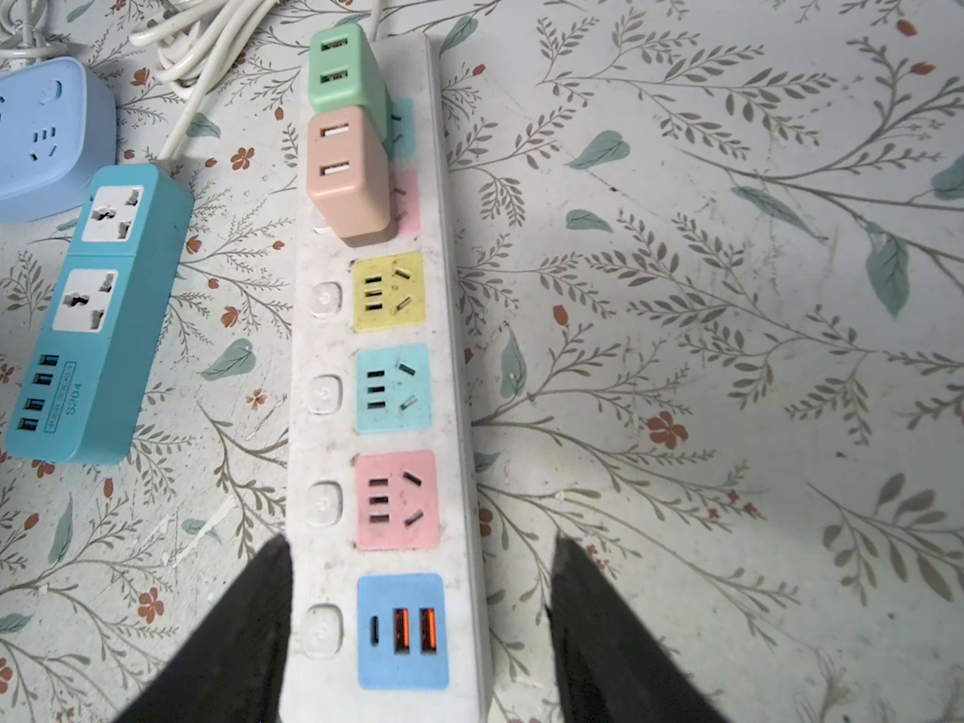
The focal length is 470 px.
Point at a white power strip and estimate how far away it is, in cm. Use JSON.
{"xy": [364, 675], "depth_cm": 17.0}
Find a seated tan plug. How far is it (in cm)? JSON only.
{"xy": [346, 155], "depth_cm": 18.7}
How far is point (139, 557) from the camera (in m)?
0.23
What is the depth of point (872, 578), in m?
0.17
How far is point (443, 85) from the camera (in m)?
0.28
